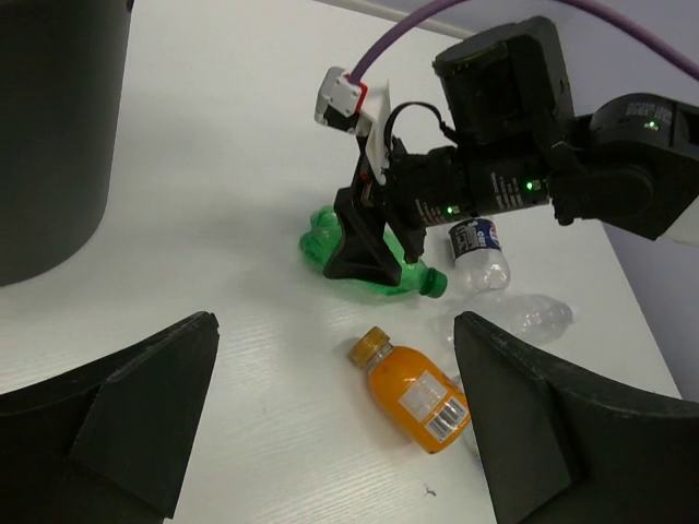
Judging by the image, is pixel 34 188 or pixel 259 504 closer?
pixel 34 188

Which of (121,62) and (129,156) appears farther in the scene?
(129,156)

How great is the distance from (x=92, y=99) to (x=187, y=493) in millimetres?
270

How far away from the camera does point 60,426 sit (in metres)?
0.069

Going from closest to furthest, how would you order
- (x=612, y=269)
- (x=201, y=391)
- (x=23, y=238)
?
(x=201, y=391) → (x=23, y=238) → (x=612, y=269)

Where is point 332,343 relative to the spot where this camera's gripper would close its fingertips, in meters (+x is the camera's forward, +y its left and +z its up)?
(0.263, 0.013, -0.056)

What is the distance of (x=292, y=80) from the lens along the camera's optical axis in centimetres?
51.2

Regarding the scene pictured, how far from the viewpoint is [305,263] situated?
429 millimetres

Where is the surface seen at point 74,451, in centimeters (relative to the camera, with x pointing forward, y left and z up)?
(7.2, 4.8, -3.1)

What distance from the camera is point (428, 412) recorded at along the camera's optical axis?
36.5 centimetres

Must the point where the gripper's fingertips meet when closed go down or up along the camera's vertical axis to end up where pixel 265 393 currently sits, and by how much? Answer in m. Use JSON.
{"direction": "down", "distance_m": 0.091}

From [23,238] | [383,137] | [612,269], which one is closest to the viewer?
[23,238]

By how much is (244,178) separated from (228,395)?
8.31 inches

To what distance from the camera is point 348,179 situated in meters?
0.499

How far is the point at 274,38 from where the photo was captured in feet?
1.718

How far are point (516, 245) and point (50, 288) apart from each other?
1.789 ft

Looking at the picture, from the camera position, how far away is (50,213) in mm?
253

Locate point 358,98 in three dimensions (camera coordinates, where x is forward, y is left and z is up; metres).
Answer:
(0.280, -0.004, 0.111)

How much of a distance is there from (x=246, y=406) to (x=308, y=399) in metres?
0.056

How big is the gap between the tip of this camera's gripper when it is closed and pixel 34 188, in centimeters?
18.4

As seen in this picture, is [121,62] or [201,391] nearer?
[201,391]

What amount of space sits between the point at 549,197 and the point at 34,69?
270 mm

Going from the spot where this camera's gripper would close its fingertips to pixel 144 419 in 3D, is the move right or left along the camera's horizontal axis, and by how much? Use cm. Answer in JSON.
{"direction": "left", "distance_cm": 4.2}

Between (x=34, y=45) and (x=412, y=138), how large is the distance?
48.5cm

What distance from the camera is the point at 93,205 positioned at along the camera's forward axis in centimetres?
30.3

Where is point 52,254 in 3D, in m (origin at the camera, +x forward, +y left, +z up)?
(0.301, 0.213, 0.009)

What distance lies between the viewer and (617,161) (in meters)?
0.243
